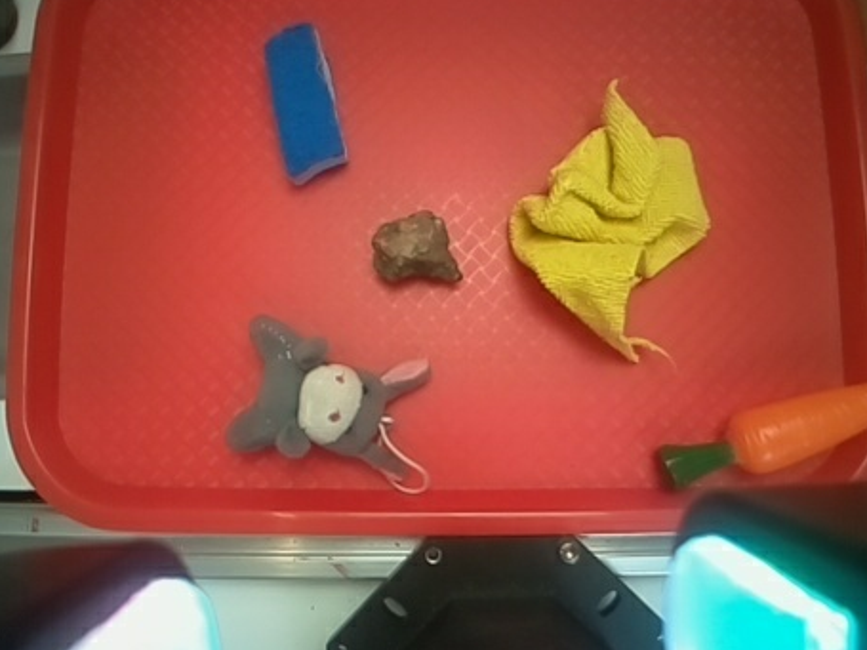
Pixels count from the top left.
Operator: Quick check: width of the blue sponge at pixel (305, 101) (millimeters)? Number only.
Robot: 31
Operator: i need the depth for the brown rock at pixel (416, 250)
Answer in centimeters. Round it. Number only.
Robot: 30
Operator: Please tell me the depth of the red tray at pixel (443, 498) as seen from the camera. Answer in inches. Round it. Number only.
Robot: 12
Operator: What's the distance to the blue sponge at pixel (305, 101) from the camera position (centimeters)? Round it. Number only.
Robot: 31
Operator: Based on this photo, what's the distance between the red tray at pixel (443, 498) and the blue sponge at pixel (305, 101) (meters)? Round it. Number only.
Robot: 0.21
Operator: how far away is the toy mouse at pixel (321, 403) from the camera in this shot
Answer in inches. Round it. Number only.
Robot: 11
